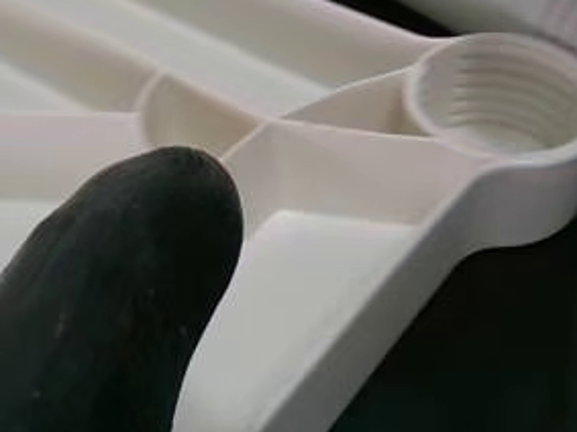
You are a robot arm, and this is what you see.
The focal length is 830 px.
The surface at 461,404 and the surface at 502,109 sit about eight centimetres from each other.
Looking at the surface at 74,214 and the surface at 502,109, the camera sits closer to the surface at 74,214.
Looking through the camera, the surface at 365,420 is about nineteen centimetres away.
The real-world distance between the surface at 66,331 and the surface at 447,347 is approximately fifteen centimetres.
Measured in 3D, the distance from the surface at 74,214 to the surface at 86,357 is two centimetres.
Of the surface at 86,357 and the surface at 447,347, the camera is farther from the surface at 447,347.
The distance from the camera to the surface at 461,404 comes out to nineteen centimetres.
